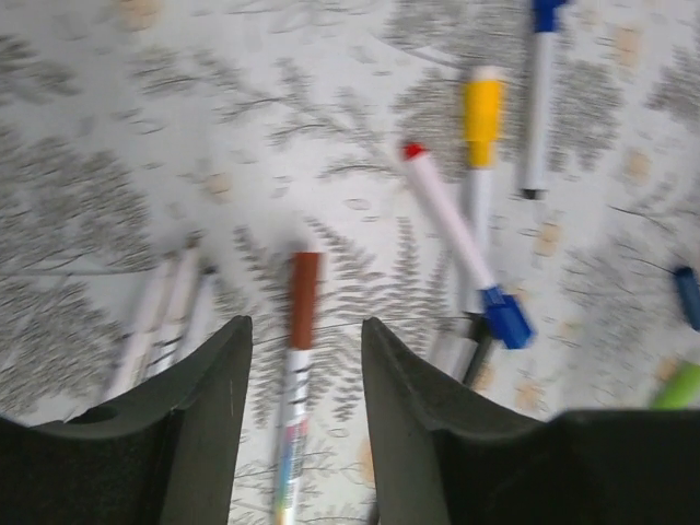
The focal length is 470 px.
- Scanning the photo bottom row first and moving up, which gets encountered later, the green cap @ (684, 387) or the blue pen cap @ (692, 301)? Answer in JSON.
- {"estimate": "the blue pen cap"}
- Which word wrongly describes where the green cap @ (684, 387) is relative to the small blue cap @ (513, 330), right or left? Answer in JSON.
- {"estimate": "left"}
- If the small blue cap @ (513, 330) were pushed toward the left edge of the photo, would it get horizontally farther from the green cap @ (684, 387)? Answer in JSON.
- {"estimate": "yes"}
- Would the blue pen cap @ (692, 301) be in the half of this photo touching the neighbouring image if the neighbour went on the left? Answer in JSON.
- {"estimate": "no"}
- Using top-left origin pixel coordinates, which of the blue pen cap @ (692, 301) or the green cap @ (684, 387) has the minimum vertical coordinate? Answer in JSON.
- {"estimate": "the blue pen cap"}
